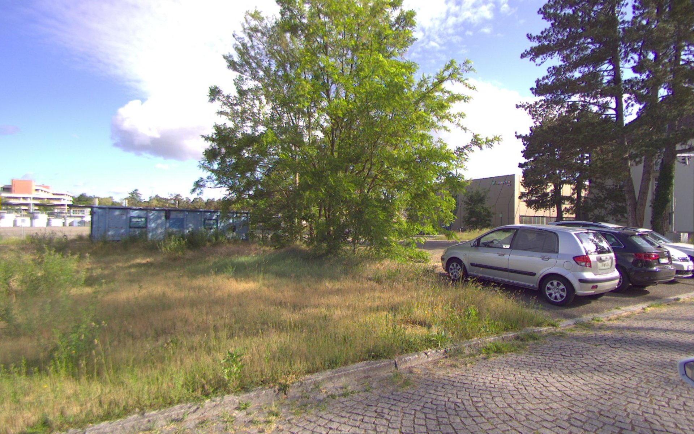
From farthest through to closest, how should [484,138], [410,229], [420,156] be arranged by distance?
[484,138] → [410,229] → [420,156]

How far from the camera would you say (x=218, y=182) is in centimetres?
1294

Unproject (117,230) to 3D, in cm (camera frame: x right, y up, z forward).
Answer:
(-983, -43, 1508)

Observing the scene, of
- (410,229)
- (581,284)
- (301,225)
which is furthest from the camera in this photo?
(301,225)

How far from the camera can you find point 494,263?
7.89 meters

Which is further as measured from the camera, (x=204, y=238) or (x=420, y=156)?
(x=204, y=238)

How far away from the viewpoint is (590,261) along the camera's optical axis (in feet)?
21.9

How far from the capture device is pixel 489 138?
426 inches

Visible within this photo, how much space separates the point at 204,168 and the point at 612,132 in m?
21.4

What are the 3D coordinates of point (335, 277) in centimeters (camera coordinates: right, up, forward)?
(-32, -132, 849)

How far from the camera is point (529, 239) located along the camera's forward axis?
7386 millimetres

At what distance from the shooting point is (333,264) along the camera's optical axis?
9330mm

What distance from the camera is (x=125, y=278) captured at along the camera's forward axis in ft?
25.6

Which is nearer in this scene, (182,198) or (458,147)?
(458,147)

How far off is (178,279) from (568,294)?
8.01 meters

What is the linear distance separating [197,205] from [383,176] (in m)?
10.7

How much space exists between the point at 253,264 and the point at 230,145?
3912 millimetres

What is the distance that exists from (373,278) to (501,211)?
6126 cm

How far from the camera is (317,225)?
1059cm

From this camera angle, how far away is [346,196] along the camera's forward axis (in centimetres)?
892

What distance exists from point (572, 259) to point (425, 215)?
12.4 ft

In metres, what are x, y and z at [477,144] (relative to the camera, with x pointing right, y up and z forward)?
(3.92, 2.21, 10.93)

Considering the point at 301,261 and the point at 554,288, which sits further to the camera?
the point at 301,261
